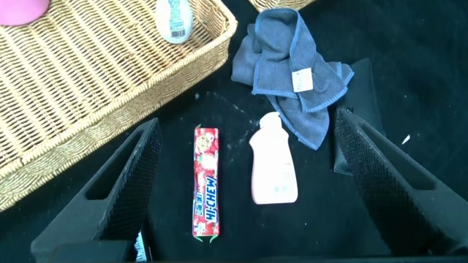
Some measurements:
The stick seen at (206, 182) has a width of 3 centimetres.
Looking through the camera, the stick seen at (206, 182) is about 27 centimetres away.
